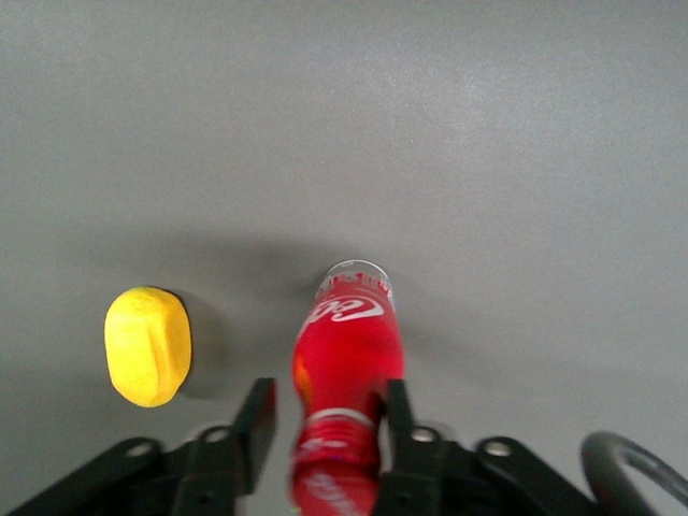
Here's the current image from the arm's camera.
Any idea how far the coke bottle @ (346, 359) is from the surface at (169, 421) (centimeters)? 23.2 cm
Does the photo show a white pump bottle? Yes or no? no
